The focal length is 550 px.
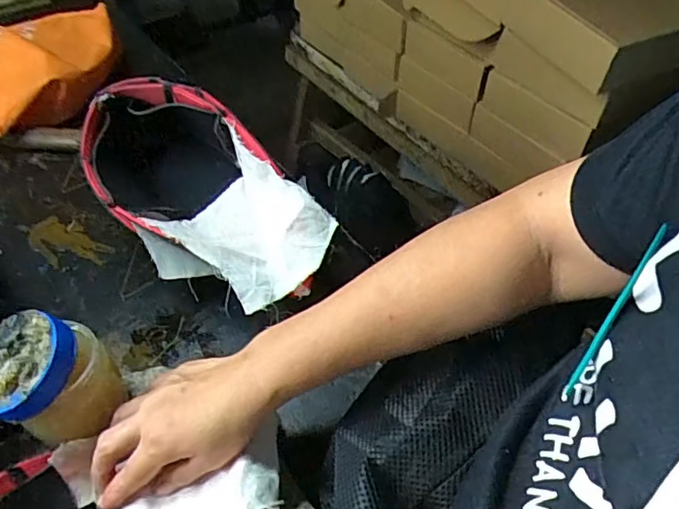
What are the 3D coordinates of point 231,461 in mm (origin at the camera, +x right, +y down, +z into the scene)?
(-75, 144, 382)

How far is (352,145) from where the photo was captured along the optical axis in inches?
61.85

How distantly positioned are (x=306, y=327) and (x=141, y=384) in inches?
7.39

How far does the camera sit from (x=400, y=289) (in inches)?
14.03

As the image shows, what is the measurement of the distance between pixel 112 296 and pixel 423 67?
0.744 m

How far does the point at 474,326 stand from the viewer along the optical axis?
1.185 feet

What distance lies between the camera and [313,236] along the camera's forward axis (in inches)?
19.89

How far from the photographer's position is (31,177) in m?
0.697

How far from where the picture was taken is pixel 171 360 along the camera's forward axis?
0.514 meters

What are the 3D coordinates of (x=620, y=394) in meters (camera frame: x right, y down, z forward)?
(0.109, 0.054, 0.215)

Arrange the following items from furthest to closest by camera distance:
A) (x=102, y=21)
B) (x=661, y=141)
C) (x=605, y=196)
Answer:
(x=102, y=21) > (x=605, y=196) > (x=661, y=141)

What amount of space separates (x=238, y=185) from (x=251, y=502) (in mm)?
313

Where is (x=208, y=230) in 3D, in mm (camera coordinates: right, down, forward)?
(-129, -23, 539)

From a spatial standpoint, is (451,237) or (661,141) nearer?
(661,141)

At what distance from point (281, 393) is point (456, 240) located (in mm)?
155

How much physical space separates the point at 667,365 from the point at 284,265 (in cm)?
34.9

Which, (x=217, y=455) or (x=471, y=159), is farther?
(x=471, y=159)

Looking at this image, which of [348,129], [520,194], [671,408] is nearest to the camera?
[671,408]

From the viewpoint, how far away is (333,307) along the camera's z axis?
376 millimetres

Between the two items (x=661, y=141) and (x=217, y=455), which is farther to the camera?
(x=217, y=455)

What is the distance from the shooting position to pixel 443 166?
1.121m

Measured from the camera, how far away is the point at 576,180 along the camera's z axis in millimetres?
312

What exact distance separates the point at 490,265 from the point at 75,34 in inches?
28.62
